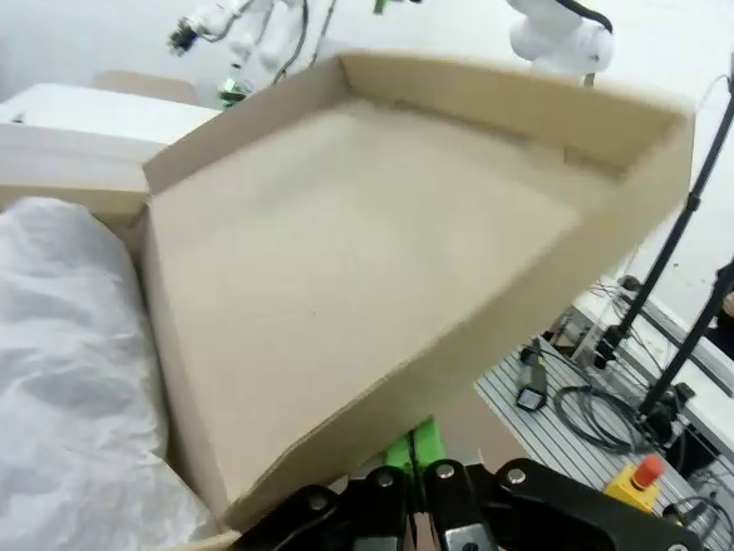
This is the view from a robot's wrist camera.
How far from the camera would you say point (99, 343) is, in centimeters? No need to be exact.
24 centimeters from the camera.

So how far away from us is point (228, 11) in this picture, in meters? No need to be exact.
Its depth is about 2.29 meters.

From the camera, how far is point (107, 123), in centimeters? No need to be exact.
53 centimeters.

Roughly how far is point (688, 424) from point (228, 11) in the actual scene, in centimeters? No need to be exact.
About 283 centimeters apart.

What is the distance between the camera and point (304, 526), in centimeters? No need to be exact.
The depth is 9 centimeters.

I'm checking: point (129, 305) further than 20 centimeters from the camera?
Yes

